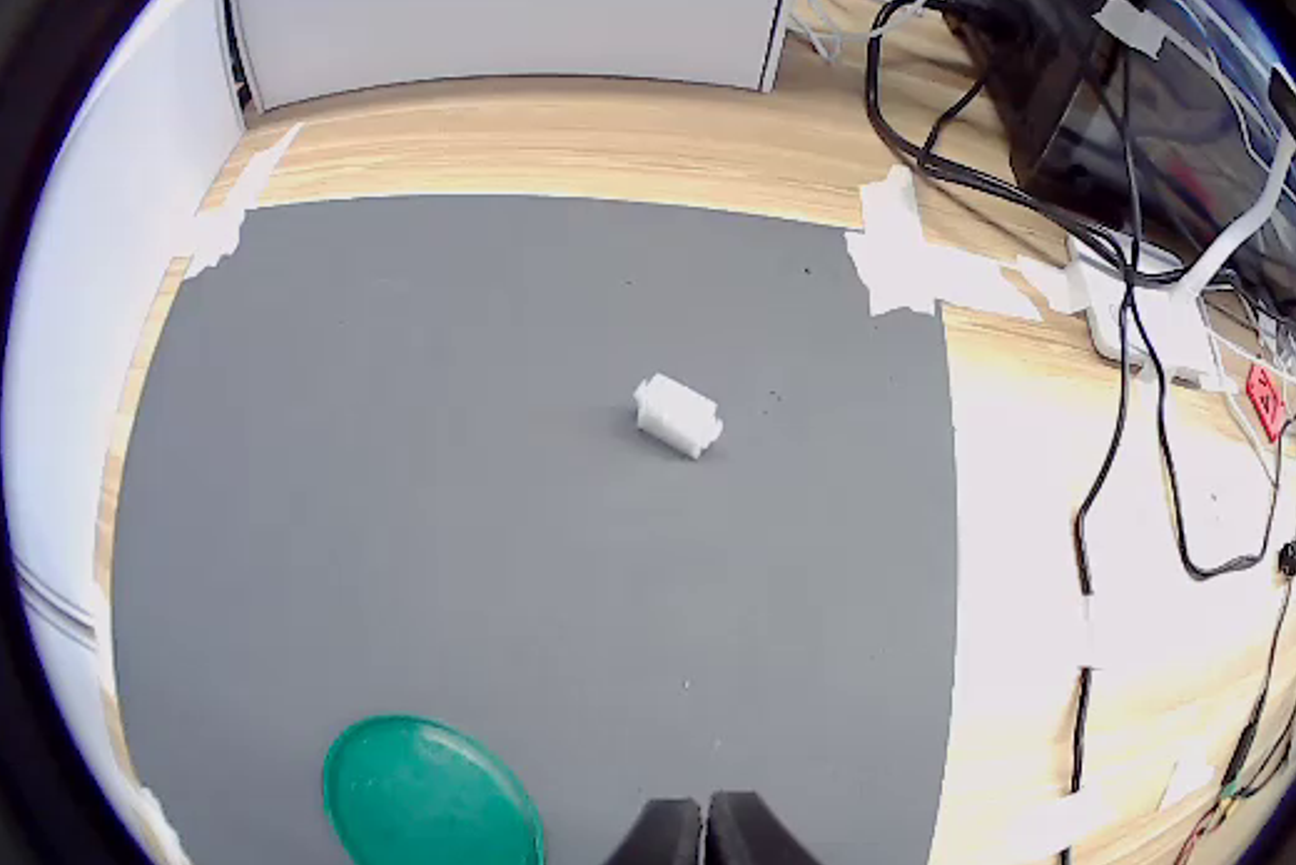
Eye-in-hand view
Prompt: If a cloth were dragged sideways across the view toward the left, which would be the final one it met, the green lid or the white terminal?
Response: the green lid

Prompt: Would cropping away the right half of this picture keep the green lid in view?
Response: yes

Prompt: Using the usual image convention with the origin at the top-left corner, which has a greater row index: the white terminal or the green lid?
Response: the green lid

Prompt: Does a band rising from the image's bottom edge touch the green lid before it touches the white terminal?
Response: yes

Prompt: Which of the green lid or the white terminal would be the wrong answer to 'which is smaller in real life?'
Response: the green lid

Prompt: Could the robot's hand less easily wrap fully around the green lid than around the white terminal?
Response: yes

